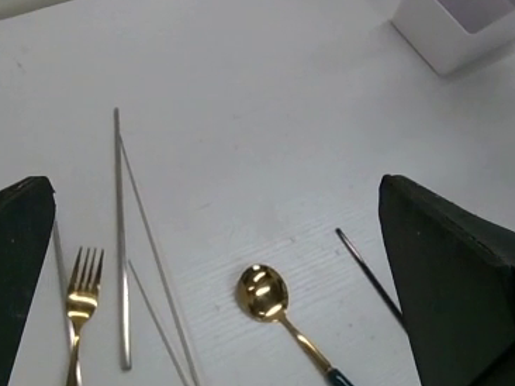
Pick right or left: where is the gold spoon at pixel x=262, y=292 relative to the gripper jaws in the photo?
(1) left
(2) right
2

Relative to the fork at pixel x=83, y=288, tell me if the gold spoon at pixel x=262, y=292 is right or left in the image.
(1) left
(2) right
2

